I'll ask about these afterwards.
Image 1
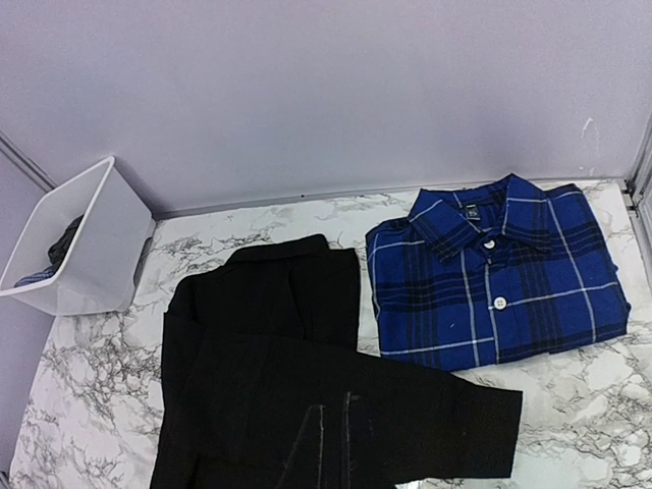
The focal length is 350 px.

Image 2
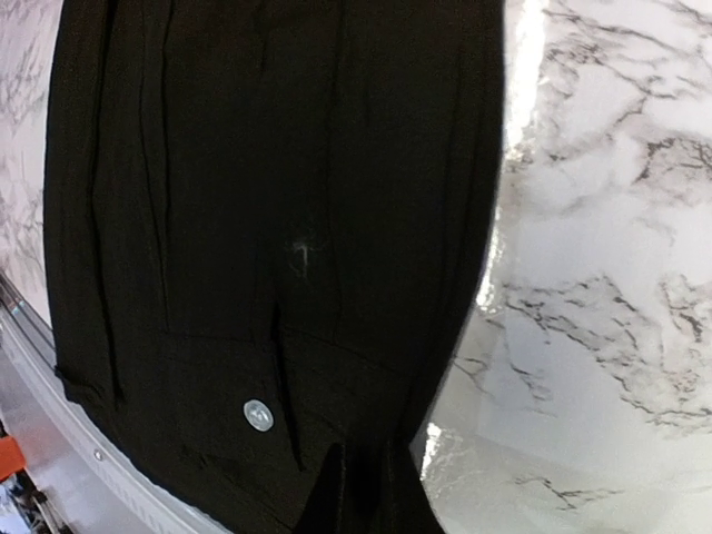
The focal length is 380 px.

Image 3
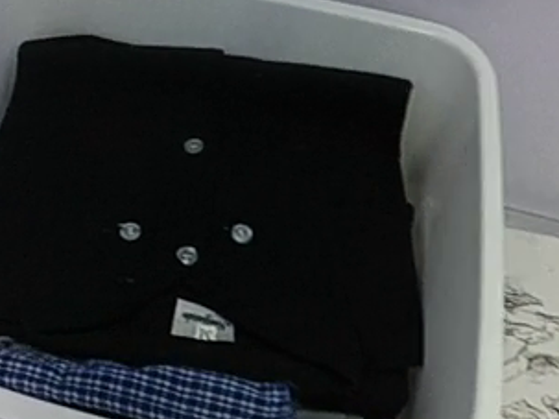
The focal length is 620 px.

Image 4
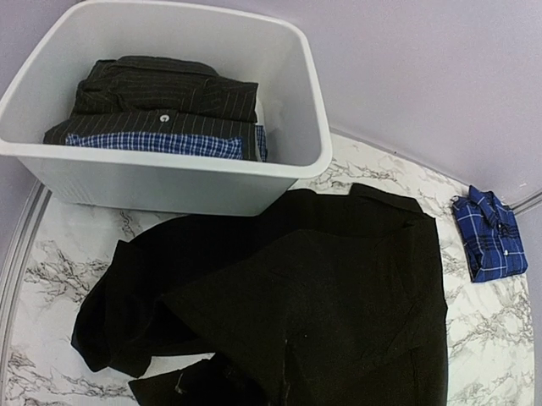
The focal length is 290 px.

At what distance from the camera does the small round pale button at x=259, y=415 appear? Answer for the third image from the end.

0.120 m

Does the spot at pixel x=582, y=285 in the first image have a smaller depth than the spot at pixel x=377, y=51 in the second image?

no

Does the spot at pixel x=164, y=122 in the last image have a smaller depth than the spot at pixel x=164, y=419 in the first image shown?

yes

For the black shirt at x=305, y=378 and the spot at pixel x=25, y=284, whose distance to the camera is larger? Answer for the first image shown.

the spot at pixel x=25, y=284

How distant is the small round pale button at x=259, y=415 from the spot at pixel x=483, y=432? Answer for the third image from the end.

0.072 m

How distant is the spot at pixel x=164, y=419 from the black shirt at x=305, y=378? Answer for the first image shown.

0.222 m

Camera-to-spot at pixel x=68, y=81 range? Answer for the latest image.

0.294 m

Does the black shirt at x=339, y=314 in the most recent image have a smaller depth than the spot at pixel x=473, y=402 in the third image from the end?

no

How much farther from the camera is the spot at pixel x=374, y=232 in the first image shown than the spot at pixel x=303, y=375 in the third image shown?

0.145 m

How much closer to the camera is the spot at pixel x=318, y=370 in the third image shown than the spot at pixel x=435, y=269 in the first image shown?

0.081 m

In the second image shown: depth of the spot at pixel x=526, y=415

0.090 m

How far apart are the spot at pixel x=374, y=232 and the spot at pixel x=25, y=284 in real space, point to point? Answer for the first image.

0.624 m

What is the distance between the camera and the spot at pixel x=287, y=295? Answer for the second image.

0.110 m

